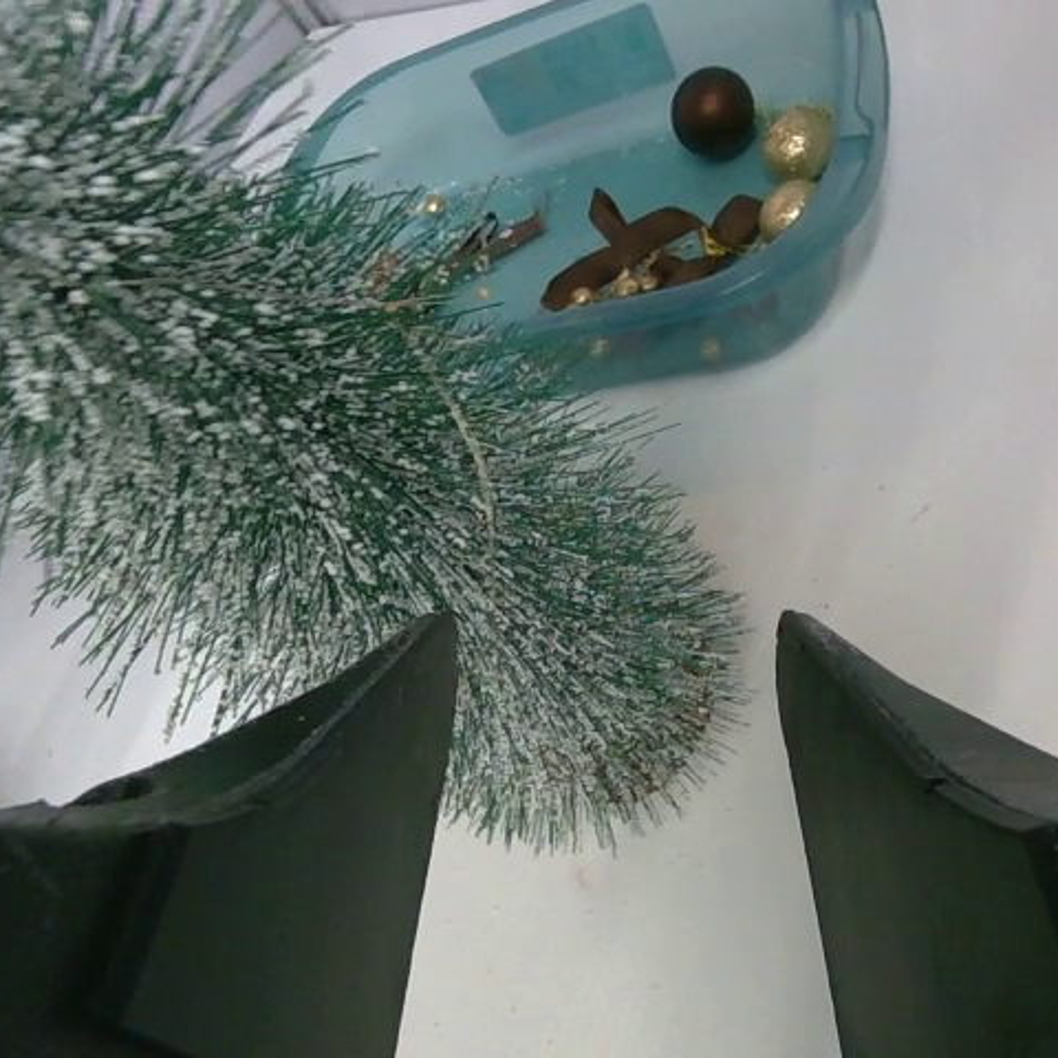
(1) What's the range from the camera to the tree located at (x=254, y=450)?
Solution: 5.5 in
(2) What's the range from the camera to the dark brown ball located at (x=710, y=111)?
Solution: 18.7 in
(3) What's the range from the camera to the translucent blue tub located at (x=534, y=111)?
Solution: 21.6 in
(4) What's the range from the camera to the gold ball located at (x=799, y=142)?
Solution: 17.7 in
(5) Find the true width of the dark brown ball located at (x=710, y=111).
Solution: 1.8 in
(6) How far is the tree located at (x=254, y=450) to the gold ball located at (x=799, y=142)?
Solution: 15.6 in
